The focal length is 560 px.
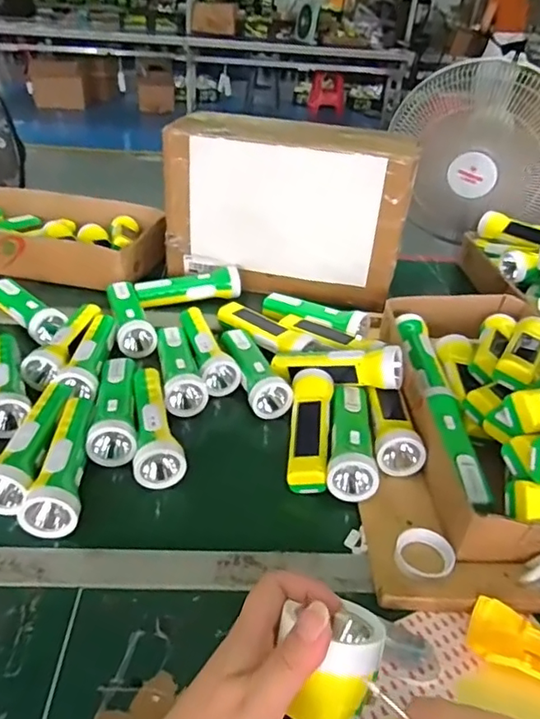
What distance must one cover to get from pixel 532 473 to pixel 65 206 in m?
1.021

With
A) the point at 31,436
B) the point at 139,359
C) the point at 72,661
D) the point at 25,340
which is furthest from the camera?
the point at 25,340

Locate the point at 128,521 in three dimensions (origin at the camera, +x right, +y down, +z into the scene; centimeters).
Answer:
(-14.4, 16.5, 57.1)

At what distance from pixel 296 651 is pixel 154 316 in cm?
71.4

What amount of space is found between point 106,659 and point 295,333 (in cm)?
48.0

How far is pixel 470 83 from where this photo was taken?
1119 millimetres

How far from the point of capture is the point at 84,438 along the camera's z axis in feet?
1.977

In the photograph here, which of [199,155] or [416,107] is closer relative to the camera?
[199,155]

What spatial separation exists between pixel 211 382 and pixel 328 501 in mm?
222

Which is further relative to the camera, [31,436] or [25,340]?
[25,340]

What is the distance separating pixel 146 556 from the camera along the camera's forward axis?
0.525 m

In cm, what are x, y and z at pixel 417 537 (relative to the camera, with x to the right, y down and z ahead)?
(14.2, 17.2, 53.9)

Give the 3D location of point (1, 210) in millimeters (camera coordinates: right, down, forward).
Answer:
(-546, -304, 1136)

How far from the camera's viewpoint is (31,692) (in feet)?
1.372

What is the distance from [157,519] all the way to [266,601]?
0.318 meters

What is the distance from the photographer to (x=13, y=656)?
0.438m

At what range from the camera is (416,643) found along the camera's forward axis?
0.443 meters

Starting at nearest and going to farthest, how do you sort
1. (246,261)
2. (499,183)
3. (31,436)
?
(31,436)
(246,261)
(499,183)

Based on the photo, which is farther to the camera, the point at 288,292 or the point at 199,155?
the point at 288,292

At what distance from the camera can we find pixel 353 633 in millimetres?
290

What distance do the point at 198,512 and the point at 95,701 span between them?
224 mm

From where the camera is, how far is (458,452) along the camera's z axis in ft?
1.937

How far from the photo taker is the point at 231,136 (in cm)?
87.3
